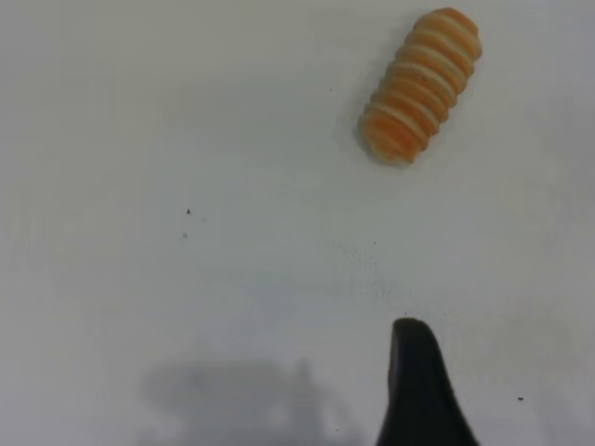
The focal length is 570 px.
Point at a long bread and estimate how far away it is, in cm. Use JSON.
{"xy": [420, 85], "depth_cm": 47.0}
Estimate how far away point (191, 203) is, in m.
0.47
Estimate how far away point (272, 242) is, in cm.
46.7
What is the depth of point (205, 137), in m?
0.49
